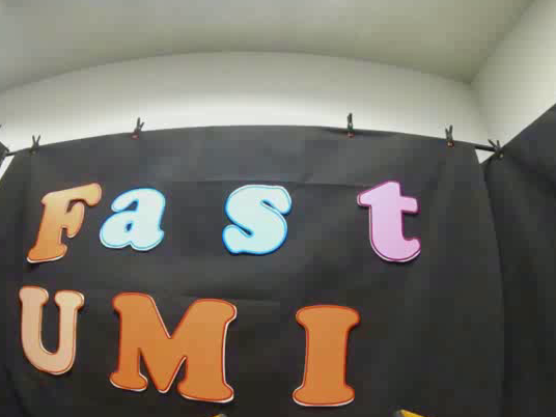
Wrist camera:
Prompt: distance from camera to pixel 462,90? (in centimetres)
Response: 244.1

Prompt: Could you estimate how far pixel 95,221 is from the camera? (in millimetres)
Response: 898

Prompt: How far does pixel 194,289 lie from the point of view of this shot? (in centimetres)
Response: 84.2

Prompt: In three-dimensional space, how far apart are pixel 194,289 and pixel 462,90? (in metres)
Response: 2.812

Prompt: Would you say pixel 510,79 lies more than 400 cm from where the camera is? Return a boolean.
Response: False

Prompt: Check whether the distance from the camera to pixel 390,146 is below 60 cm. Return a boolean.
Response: False

